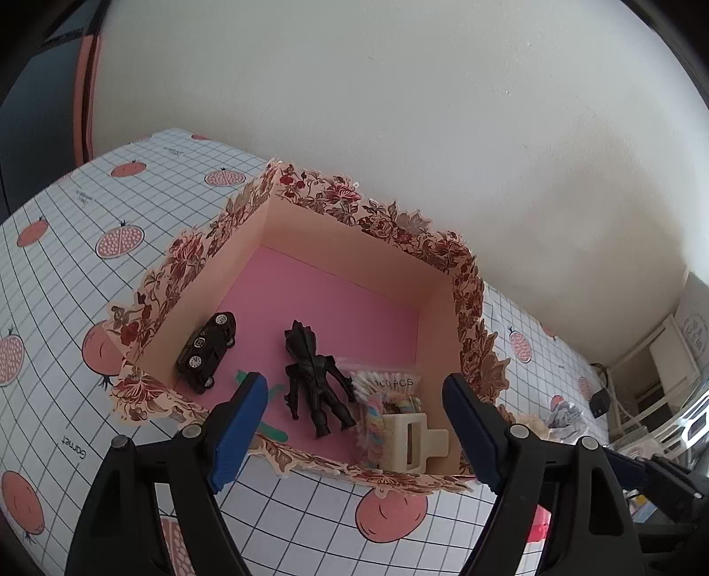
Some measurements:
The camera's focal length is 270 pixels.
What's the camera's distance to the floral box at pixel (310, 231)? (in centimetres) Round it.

About 30 cm.

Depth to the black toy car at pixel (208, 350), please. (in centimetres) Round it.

Maybe 19 cm.

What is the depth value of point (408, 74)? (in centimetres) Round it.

It's about 34 cm away.

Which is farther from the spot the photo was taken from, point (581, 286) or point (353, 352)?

Point (581, 286) is deeper.

